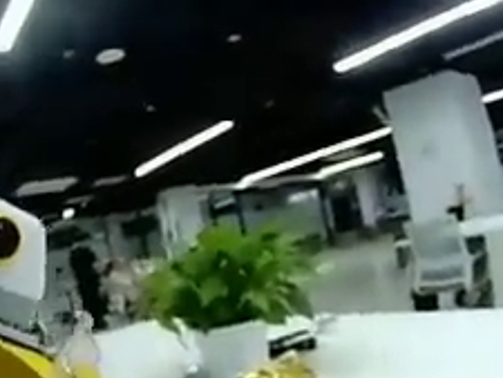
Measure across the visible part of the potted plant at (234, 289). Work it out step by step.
True size ~ 27.9 cm
Edge pixels: (192, 332), (290, 234)
Apparent size = sqrt((290 - 192)**2 + (332 - 234)**2) = 139 px
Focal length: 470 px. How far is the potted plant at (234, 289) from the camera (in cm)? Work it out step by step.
Distance from the camera = focal length * true size / apparent size = 470 * 27.9 / 139 = 94.3 cm
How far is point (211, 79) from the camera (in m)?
4.21
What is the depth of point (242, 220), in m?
5.44
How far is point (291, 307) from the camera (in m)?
0.93
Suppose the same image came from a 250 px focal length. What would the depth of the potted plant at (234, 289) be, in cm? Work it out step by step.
Distance from the camera = focal length * true size / apparent size = 250 * 27.9 / 139 = 50.2 cm
